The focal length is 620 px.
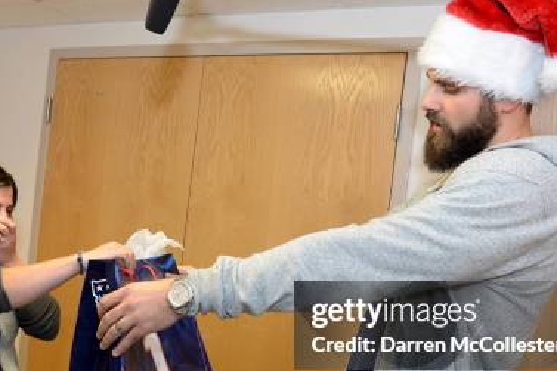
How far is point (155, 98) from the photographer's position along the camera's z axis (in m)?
2.56

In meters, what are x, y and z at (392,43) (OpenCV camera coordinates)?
(0.38, -0.48, 2.19)

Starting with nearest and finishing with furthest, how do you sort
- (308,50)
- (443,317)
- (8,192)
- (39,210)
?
(443,317) → (8,192) → (308,50) → (39,210)

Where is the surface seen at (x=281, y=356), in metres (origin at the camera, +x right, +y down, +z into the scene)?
(0.01, 0.63, 2.26)

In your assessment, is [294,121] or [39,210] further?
[39,210]

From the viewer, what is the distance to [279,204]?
7.53ft

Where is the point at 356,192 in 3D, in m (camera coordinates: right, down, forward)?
(0.27, 0.03, 2.20)

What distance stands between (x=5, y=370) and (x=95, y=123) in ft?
4.47

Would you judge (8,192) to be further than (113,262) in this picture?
Yes

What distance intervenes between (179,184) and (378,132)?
2.67 ft

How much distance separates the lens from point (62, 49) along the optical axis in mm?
2781

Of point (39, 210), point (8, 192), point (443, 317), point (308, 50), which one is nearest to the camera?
point (443, 317)

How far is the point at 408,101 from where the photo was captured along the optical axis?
2.17 meters

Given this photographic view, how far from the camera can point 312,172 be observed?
2.26m

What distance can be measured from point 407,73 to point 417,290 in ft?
4.11

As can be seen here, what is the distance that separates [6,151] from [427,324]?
2389mm

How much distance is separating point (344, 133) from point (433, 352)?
1.22 metres

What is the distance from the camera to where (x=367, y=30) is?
2248 millimetres

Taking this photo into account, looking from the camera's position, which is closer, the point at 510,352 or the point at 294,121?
the point at 510,352

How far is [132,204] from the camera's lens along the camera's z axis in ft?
8.41

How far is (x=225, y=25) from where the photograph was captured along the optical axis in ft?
8.03

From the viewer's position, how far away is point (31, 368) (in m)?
2.71
